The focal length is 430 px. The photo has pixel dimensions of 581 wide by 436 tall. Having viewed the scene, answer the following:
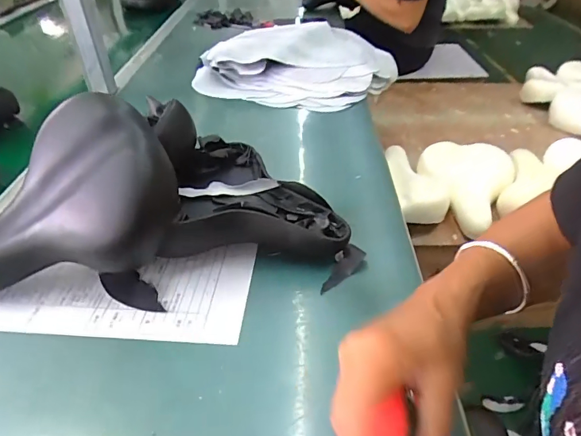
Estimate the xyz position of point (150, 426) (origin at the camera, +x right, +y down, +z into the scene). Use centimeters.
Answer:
(-10.8, 16.1, 33.6)

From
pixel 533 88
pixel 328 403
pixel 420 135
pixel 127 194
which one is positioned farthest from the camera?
pixel 533 88

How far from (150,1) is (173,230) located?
4.141ft

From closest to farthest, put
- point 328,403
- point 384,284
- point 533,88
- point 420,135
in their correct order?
point 328,403 < point 384,284 < point 420,135 < point 533,88

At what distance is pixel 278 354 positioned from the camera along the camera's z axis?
0.391 meters

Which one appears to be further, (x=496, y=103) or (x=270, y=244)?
(x=496, y=103)

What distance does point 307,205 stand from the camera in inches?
19.40

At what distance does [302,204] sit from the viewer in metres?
0.494

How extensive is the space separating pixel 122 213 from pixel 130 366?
136mm

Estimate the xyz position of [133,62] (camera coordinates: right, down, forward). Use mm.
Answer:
(-531, -524, 1469)

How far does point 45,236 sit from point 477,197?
2.699 feet

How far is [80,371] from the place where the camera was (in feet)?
1.231

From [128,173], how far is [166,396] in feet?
0.646

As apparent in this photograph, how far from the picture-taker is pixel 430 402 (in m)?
0.237

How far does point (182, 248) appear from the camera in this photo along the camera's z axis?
45.9 centimetres

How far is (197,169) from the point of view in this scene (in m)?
0.542

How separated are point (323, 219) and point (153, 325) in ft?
0.674

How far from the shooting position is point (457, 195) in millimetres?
915

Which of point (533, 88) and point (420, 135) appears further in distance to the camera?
point (533, 88)

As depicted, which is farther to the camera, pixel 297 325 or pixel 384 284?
pixel 384 284

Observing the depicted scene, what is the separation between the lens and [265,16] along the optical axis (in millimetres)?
1524

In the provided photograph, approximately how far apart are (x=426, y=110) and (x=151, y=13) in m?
0.896

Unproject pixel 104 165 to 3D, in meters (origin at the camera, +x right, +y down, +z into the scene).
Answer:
(-0.171, -0.048, 0.399)
